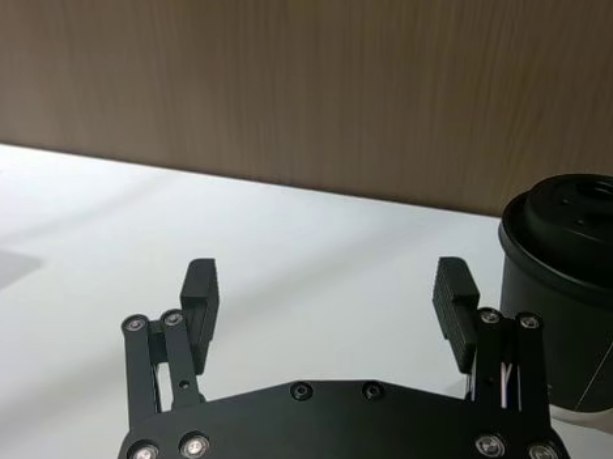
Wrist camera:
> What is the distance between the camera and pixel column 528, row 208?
It's roughly 22.9 cm from the lens.
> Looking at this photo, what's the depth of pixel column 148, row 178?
It's roughly 47.8 cm from the lens.
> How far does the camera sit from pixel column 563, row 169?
That's 38.0 cm.
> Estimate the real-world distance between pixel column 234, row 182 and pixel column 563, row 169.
Roughly 27.1 cm in a straight line.
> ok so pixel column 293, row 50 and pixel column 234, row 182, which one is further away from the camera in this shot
Pixel column 234, row 182 is deeper.
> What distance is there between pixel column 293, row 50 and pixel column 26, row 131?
Somewhere around 31.4 cm.
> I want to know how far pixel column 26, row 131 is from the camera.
Close to 52.5 cm.
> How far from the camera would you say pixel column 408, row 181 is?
Somewhere near 42.3 cm.
